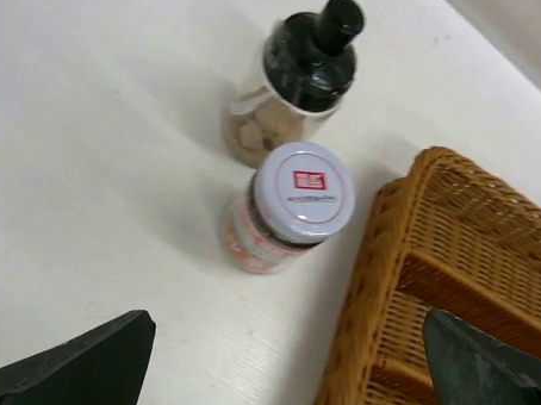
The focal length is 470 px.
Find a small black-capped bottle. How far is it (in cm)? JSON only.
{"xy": [300, 78], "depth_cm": 27.6}
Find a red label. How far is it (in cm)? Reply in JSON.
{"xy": [305, 180], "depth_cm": 27.1}
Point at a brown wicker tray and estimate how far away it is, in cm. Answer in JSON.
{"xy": [454, 242], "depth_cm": 42.5}
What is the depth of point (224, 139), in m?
0.364
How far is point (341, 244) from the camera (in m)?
0.385
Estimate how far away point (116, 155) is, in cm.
32.8
